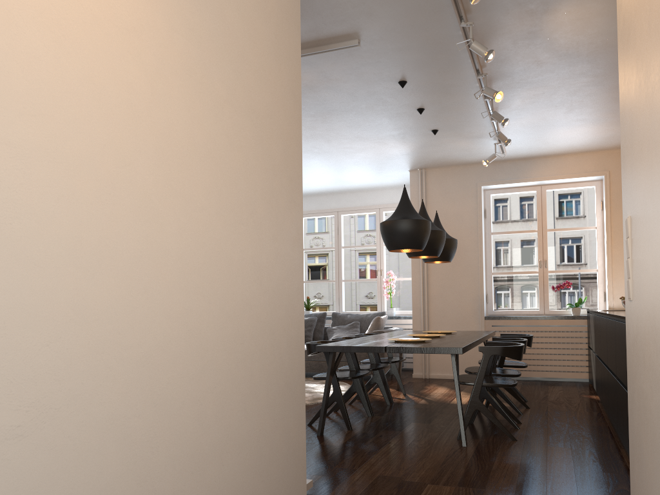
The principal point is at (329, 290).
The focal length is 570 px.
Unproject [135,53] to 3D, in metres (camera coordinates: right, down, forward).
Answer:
(-0.55, -0.67, 1.61)

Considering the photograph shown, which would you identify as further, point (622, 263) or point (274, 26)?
point (622, 263)

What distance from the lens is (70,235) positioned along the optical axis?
1375 mm

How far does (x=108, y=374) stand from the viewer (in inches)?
58.3

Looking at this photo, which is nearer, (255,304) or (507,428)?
(255,304)

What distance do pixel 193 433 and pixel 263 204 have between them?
0.96 metres

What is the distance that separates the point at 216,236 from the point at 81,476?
90 cm

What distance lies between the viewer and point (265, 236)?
2.32 m

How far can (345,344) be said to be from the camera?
4.36 meters

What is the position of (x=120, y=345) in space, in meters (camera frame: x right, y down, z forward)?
(-0.56, 0.15, 1.53)

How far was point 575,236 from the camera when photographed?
176 feet

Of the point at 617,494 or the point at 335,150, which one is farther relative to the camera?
the point at 335,150

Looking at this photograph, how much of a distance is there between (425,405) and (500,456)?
186 cm

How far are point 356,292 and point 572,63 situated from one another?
6109cm

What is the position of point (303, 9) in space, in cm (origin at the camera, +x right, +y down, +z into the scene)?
(-16, -172, 349)

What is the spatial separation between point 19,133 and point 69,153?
140 millimetres

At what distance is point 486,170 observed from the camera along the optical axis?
733 cm

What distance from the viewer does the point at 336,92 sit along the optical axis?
4.85 m

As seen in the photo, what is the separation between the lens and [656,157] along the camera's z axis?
149cm

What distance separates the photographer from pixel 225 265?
2.03 m

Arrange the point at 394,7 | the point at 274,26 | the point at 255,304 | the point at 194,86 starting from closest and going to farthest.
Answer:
1. the point at 194,86
2. the point at 255,304
3. the point at 274,26
4. the point at 394,7

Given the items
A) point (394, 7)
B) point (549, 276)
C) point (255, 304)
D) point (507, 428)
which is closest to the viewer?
point (255, 304)

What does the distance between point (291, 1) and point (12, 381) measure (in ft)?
6.96
